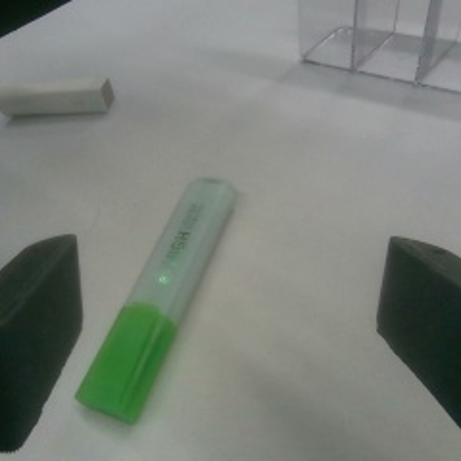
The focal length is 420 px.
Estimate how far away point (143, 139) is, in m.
0.273
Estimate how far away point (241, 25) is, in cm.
35.8
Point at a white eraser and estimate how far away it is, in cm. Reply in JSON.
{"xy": [54, 95], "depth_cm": 30.3}
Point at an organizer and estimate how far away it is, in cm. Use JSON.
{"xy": [419, 37], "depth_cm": 23.1}
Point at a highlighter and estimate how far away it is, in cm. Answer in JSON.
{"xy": [168, 292], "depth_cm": 17.1}
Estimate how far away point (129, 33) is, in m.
0.397
